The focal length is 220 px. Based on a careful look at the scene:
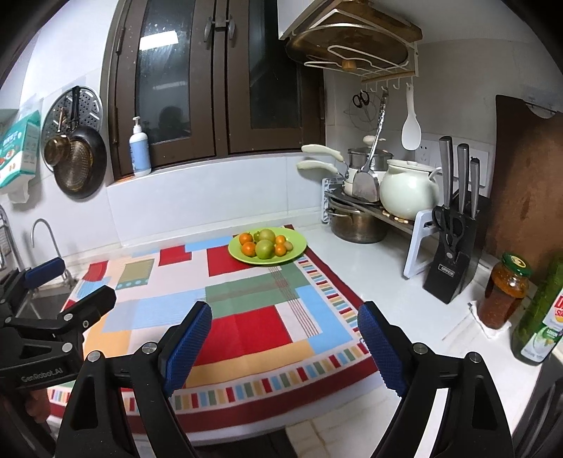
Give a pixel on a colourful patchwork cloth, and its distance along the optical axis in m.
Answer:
(253, 328), 0.359 m

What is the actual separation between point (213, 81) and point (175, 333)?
73.5 cm

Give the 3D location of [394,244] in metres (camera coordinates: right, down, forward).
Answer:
(0.344, 0.009, 0.621)

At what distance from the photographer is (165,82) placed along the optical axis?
18.72 inches

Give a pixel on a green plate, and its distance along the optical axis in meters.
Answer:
[299, 243], 0.614 meters

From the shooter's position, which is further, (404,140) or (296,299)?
(404,140)

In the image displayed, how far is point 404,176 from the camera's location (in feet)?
1.350

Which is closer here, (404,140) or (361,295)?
(361,295)

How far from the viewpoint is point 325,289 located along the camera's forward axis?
450 mm

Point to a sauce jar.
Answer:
(507, 296)

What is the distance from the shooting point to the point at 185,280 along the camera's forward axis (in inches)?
19.23

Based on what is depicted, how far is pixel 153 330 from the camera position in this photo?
33.5 cm

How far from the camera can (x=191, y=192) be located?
1.968 ft

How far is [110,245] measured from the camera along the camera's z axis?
21.71 inches

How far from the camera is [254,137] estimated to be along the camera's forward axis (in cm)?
65.7

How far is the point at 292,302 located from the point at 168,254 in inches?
16.49

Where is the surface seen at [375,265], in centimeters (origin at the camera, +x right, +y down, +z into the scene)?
(23.4, 6.2, 52.5)

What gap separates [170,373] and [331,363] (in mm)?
287

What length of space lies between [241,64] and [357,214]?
61.6 centimetres

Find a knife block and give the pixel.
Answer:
(450, 268)

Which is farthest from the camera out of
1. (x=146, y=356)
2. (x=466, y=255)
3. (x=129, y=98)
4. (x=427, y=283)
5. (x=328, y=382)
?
(x=129, y=98)
